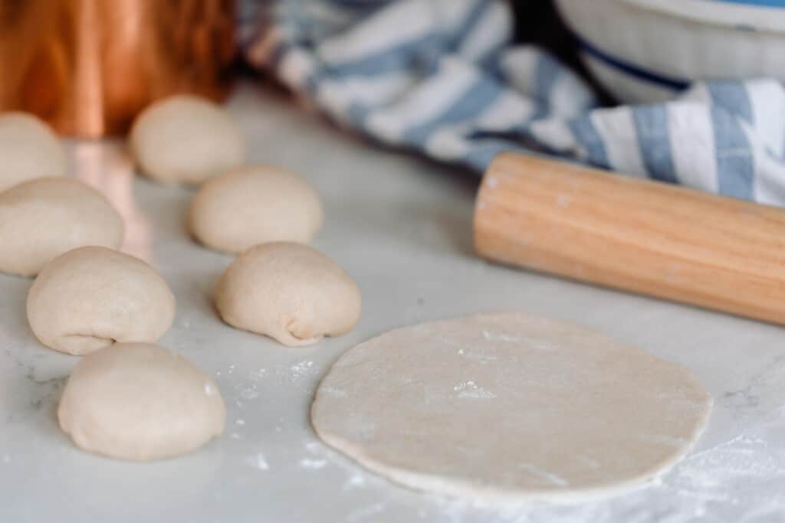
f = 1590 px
Question: Which has the bigger maximum extent, the dough ball seen at [140, 403] or the flat round dough seen at [509, 410]? Tell me briefly.
Answer: my pick is the flat round dough

Question: Tell me the distance from the viewpoint to the dough ball seen at [140, 403]. Tell me briefly.
Answer: The depth is 0.554 metres.

Question: Depth estimate for the flat round dough seen at [509, 410], please. Tell me briefly.
Answer: 0.590 metres.

